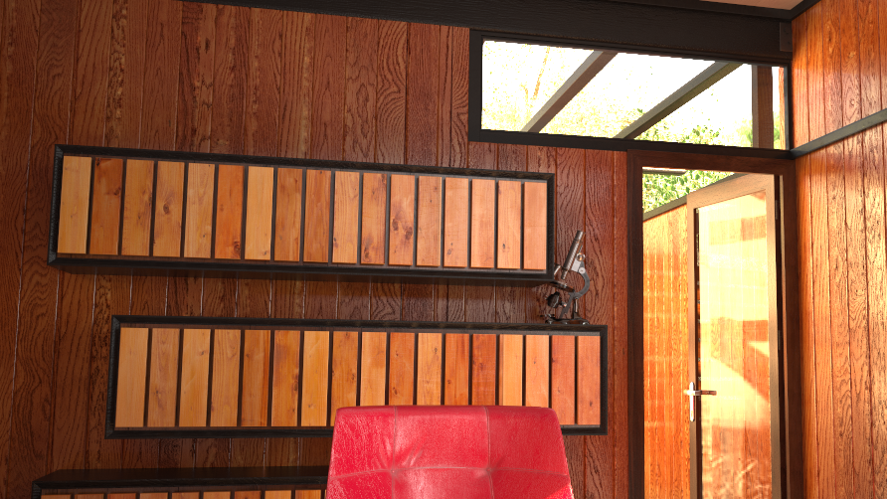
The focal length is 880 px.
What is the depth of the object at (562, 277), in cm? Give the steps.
Opposite edges: (578, 230), (574, 323)
True size ≈ 34.6 cm
Size in pixels = √((578 − 574)² + (323 − 230)²) = 93 px
Depth = focal length × true size / size in pixels = 880 × 34.6 / 93 = 327.4 cm
